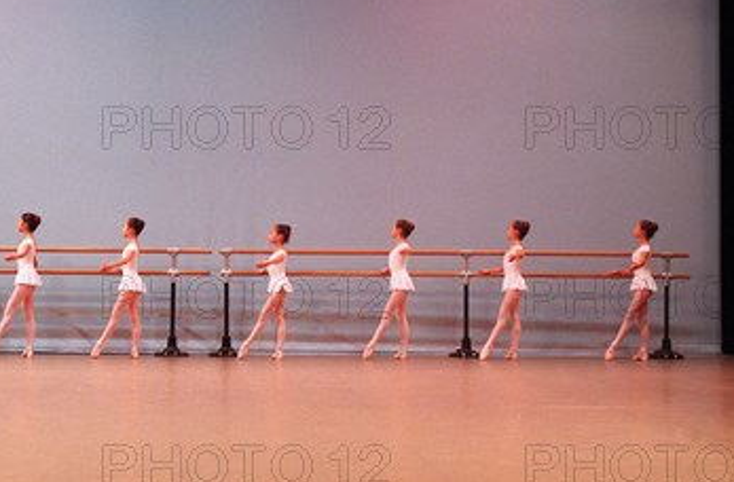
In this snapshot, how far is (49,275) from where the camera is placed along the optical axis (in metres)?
12.0

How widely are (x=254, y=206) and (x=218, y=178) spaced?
0.43m

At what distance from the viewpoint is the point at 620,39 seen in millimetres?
12256

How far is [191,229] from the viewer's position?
11945 mm

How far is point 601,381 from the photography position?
9168mm

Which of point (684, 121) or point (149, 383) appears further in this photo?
point (684, 121)

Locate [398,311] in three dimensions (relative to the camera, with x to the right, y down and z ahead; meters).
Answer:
(0.28, 0.63, 11.38)

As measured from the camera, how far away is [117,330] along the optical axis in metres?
12.2

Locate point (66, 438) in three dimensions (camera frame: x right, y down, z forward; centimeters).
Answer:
(-131, 87, 555)

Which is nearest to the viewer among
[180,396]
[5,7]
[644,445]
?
[644,445]

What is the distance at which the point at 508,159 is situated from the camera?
12.1 metres

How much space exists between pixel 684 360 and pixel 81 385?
573cm

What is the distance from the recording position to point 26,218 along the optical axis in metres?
10.9

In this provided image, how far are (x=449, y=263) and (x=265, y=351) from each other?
1.95 metres

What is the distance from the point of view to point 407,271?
11548mm

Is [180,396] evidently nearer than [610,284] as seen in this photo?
Yes

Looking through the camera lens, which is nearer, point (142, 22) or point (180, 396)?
point (180, 396)

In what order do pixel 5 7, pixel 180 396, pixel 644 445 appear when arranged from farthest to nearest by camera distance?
pixel 5 7 > pixel 180 396 > pixel 644 445

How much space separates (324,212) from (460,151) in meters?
1.42

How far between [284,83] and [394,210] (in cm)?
160

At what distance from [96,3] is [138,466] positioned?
25.9 ft

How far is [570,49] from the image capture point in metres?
12.2

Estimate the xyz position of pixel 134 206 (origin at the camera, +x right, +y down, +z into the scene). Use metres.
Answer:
(-2.20, -0.33, 11.90)
